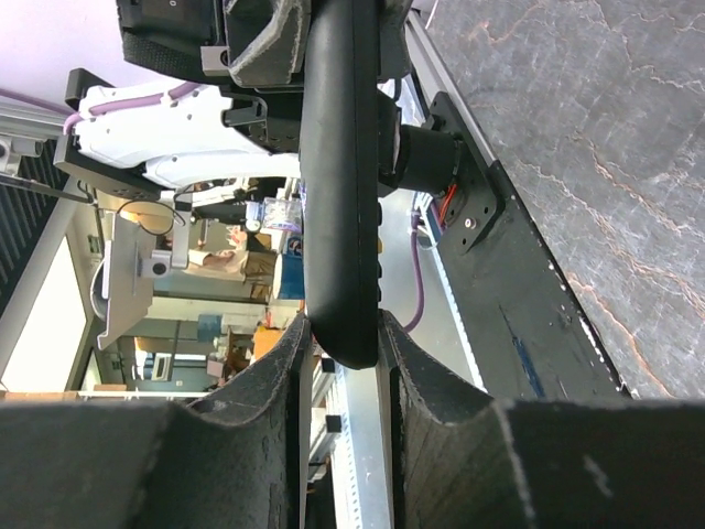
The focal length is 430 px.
1. camera distance: the surface at (517, 386) less than the surface at (671, 150)? Return a boolean.
false
2. the depth at the surface at (637, 129)? Report lengths in centimetres. Answer in a sentence.
The estimated depth of the surface at (637, 129) from the camera is 25.3 cm.
3. The surface at (592, 344) vs the surface at (60, 283), which is nearer the lens? Answer in a sentence.
Between the surface at (592, 344) and the surface at (60, 283), the one that comes first in depth is the surface at (592, 344).
4. Tell me how far into the scene the surface at (53, 261) sits, measured from the camera. Report lengths in centimetres. Answer in a sentence.
The estimated depth of the surface at (53, 261) from the camera is 409.6 cm.
